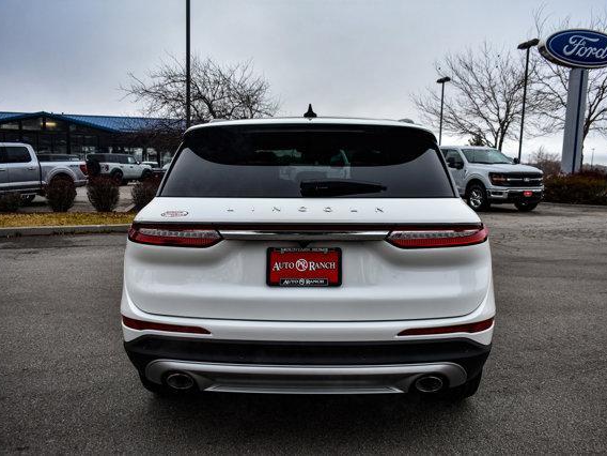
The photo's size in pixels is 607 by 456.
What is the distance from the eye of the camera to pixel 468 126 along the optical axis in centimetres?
3719

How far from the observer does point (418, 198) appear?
2629mm

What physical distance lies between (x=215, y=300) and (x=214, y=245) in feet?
0.86

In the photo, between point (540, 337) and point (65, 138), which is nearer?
point (540, 337)

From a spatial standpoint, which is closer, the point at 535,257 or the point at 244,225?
the point at 244,225

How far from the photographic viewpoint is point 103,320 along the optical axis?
15.9ft

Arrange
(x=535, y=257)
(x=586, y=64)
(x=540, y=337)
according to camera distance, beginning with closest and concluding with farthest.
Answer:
1. (x=540, y=337)
2. (x=535, y=257)
3. (x=586, y=64)

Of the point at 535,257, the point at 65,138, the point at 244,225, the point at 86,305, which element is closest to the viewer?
the point at 244,225

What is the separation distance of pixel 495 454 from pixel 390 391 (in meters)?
0.68

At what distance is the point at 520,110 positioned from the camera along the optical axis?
34.6 m

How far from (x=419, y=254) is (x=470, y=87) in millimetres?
37154

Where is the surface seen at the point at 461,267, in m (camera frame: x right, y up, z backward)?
(0.78, -0.19, -2.52)

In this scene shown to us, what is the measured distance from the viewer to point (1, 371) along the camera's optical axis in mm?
3673

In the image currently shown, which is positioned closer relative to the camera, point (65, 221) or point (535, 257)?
point (535, 257)

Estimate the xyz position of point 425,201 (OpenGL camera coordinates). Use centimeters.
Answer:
(63, 14, -261)

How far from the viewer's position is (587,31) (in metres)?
23.3

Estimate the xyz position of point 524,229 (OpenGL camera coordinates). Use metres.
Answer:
(5.20, -0.04, -11.88)

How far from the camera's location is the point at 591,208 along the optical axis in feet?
57.9

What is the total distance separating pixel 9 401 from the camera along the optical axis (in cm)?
321

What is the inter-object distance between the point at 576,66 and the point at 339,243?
2521 centimetres

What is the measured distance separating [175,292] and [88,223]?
9.63 meters

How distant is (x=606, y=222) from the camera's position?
13.5 meters

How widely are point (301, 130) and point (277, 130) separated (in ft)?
0.46
